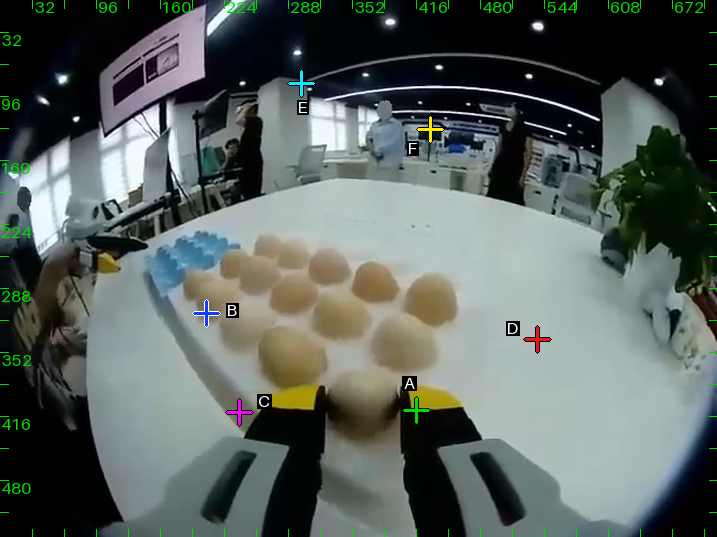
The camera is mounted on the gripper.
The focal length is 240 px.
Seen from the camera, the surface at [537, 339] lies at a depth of seven inches.
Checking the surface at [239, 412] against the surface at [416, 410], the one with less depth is the surface at [416, 410].
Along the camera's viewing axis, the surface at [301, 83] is one hundred thirty-three inches out.
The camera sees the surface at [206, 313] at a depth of seven inches.
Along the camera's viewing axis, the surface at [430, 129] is one hundred seventy-seven inches out.
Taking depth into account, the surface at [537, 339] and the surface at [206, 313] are twelve inches apart.
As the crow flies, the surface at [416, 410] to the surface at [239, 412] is five inches.
